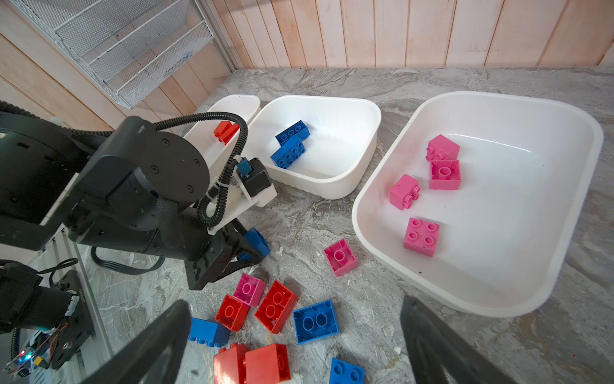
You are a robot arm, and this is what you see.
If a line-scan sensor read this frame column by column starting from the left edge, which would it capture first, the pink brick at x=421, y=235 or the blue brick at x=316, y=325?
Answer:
the blue brick
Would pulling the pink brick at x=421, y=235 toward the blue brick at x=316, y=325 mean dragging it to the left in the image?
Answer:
yes
